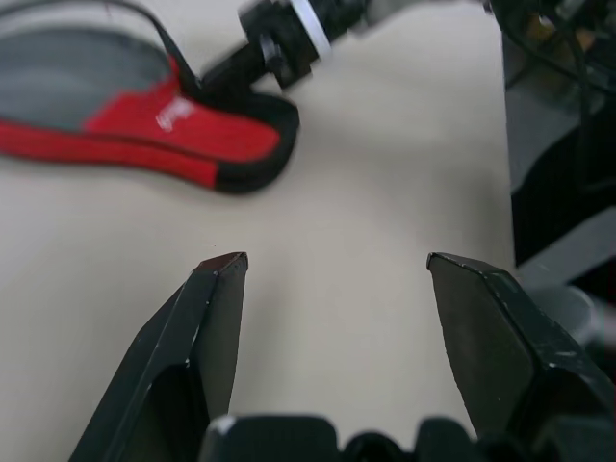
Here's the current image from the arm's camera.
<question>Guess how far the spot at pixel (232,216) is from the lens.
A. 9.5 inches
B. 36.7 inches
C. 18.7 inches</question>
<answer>A.</answer>
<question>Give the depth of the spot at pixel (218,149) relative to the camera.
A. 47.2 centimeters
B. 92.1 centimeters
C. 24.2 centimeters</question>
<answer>C.</answer>
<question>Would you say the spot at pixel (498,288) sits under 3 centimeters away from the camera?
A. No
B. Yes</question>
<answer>A.</answer>
